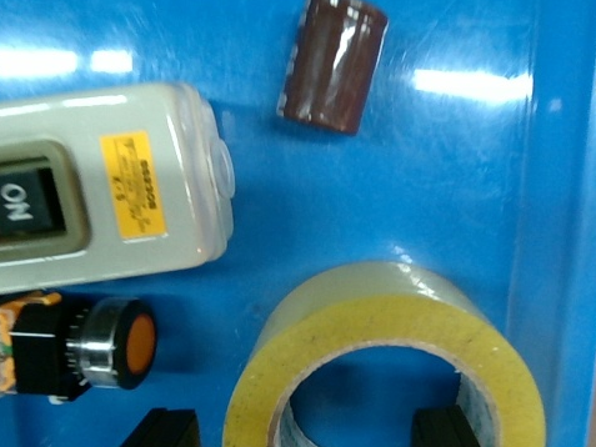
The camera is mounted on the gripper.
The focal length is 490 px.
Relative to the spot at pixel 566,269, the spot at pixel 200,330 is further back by 0.039 meters.
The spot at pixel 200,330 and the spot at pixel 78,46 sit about 0.120 meters from each other.
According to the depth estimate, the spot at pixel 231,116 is 0.192 meters from the camera.
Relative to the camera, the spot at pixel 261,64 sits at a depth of 0.188 meters.
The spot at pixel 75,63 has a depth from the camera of 0.193 meters.
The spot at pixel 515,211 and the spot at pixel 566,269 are 0.031 meters apart.
